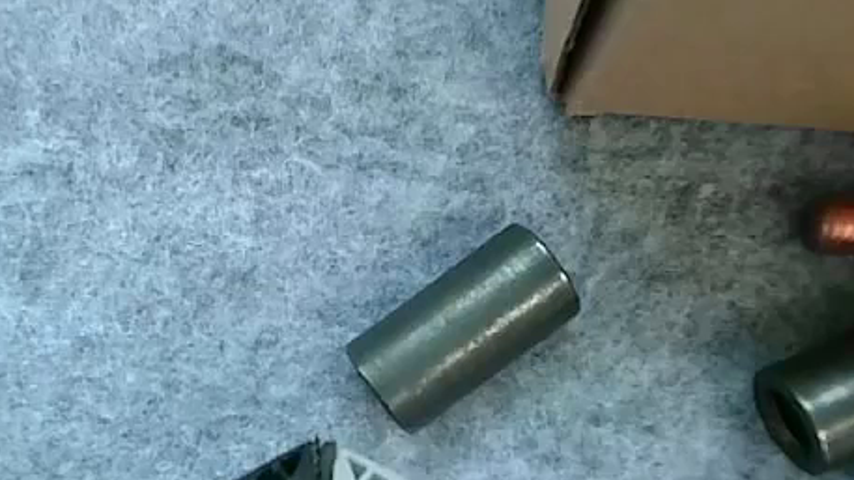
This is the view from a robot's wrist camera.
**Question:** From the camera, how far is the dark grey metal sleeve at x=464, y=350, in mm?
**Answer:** Roughly 124 mm.

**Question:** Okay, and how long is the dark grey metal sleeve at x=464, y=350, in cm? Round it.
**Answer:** Maybe 3 cm.

